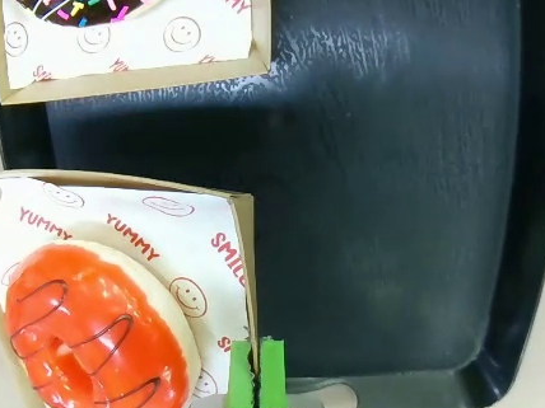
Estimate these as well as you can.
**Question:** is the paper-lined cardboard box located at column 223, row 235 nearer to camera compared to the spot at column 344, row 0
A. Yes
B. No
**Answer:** A.

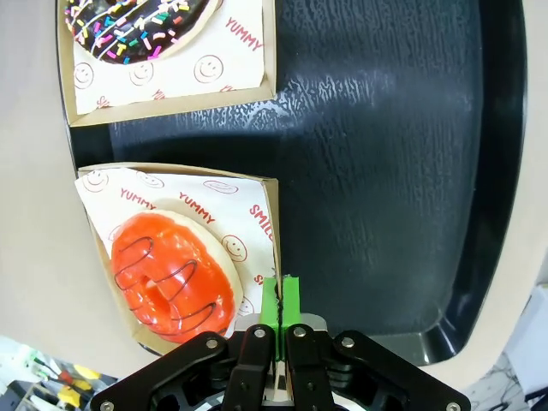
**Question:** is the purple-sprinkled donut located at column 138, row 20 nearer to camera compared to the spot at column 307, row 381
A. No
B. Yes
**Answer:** A.

